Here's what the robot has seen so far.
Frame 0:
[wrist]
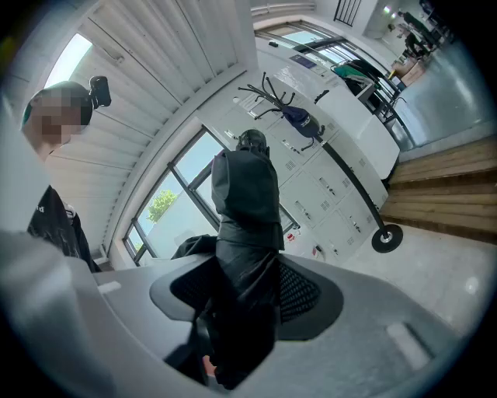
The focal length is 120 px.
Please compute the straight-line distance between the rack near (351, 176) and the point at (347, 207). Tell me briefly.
My estimate is 334 millimetres.

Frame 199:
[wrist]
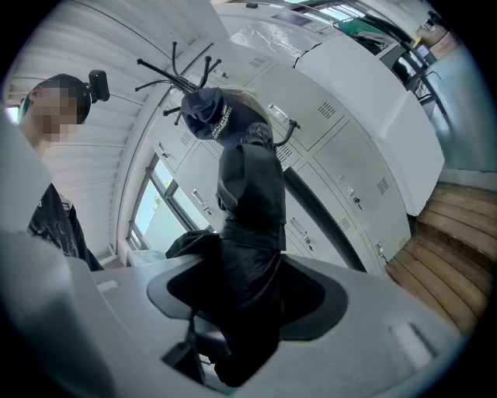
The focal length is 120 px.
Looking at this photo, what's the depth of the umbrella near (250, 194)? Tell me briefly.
It's roughly 95 millimetres from the lens.

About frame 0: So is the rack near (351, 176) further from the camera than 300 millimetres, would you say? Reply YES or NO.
YES.

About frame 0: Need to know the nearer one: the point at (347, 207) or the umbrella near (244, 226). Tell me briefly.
The umbrella near (244, 226) is the nearer one.

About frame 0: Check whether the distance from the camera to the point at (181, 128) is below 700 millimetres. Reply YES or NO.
NO.

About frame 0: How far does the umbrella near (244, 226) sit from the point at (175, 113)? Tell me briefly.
Just about 2223 millimetres.

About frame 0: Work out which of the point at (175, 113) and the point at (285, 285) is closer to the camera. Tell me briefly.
Should be the point at (285, 285).

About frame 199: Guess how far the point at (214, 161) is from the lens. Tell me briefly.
Roughly 557 millimetres.

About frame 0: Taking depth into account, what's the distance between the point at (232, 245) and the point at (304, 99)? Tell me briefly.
Just about 1374 millimetres.

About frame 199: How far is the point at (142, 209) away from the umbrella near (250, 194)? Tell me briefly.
The distance is about 2922 millimetres.

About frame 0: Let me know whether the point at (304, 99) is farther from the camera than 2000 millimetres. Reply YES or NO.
NO.

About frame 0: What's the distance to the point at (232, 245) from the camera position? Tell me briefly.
The camera is 87 millimetres from the point at (232, 245).

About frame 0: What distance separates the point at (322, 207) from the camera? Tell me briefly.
863 millimetres from the camera.

